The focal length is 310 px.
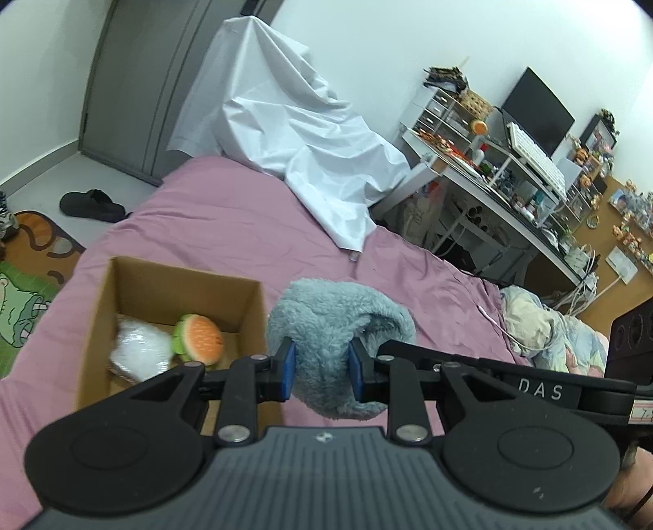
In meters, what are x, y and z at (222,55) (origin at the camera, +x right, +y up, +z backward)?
(-0.249, 0.536, -0.578)

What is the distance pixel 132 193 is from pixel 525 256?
192.4cm

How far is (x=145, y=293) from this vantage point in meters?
0.267

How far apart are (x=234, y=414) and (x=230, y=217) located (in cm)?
47.6

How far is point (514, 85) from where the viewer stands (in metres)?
0.844

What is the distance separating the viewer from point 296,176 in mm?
676

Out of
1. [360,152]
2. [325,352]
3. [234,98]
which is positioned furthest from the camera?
[360,152]

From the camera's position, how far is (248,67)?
1.982 ft

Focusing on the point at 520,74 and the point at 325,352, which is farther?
the point at 520,74

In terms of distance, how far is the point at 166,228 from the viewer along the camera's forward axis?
410 mm

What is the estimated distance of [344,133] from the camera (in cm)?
81.6

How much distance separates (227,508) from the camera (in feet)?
0.125

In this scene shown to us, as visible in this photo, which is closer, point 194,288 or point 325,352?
point 325,352

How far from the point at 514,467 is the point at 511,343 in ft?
2.475

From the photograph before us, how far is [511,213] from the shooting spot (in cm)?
74.6

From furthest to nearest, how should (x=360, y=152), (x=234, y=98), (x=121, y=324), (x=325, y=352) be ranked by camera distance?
1. (x=360, y=152)
2. (x=234, y=98)
3. (x=121, y=324)
4. (x=325, y=352)

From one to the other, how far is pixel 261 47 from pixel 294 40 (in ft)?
0.985

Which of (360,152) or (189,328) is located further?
(360,152)

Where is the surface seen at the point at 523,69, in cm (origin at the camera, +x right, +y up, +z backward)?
(79.5, 80.3, -79.6)

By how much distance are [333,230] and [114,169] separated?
1.244 meters

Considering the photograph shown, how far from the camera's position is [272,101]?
0.719 metres

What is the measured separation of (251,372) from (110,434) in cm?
5.0

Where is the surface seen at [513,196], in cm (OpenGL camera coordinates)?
(76.2, 30.4, -101.4)
